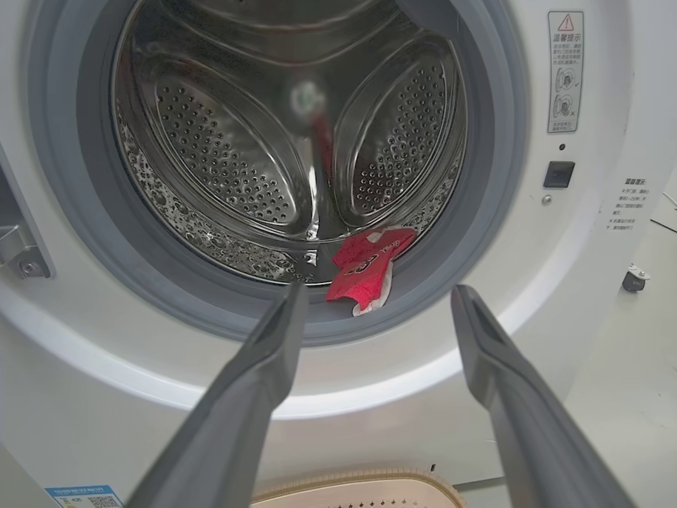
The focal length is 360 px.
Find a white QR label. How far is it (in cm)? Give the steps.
Location: (567, 41)
Opposite edges: (565, 131), (566, 11)
Apparent size = sqrt((566 - 565)**2 + (131 - 11)**2) = 120 px
Actual size ~ 7.9 cm
Distance from the camera = focal length * actual size / apparent size = 360 * 7.9 / 120 = 23.7 cm
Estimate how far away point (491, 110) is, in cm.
25.2
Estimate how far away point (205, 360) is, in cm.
32.4
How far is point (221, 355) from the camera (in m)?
0.326
